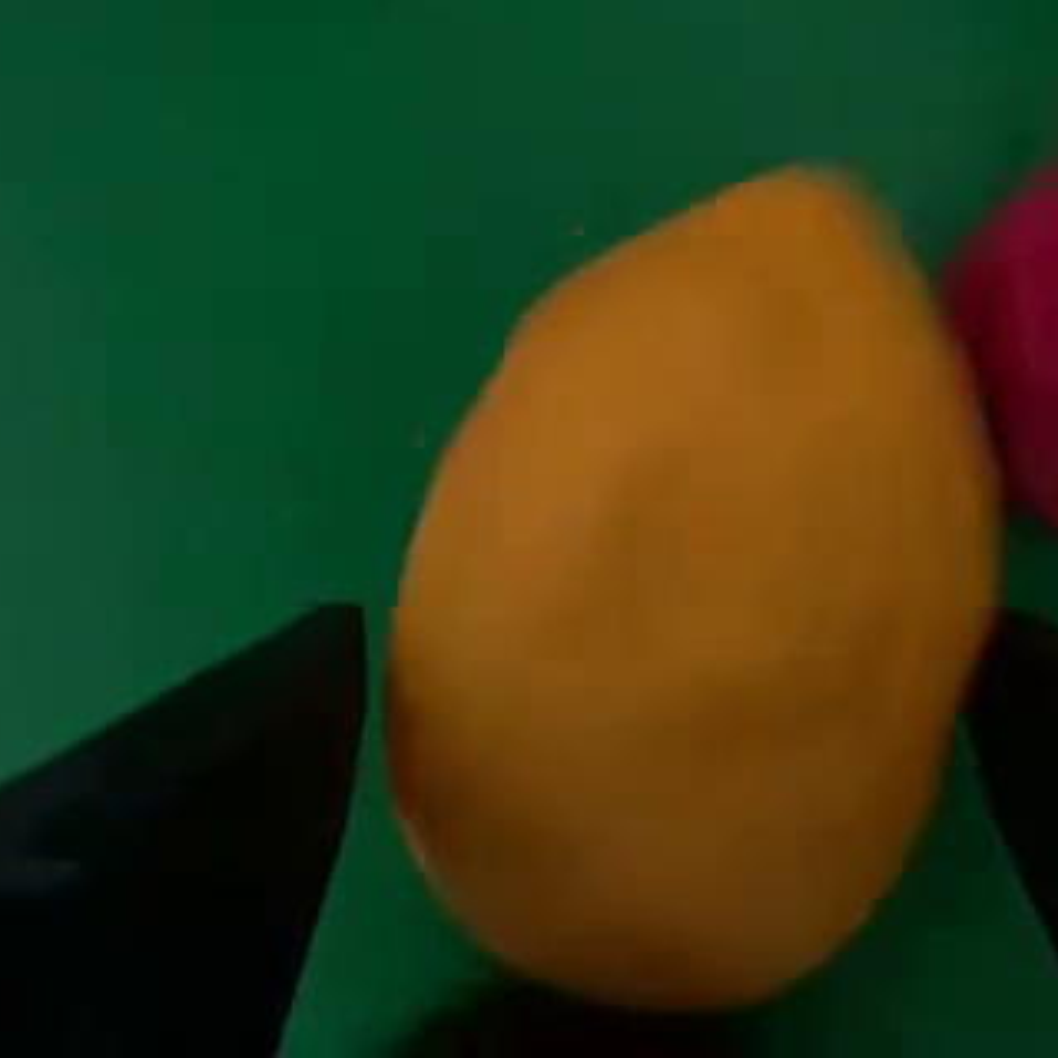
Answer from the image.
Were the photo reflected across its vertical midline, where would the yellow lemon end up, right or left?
Left.
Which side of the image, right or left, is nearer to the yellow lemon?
Right.
